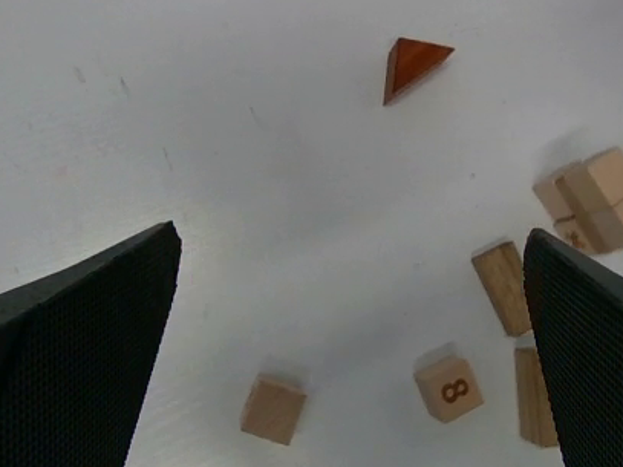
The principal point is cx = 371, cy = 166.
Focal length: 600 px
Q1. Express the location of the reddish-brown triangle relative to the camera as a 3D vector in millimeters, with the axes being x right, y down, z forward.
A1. 29, -75, 417

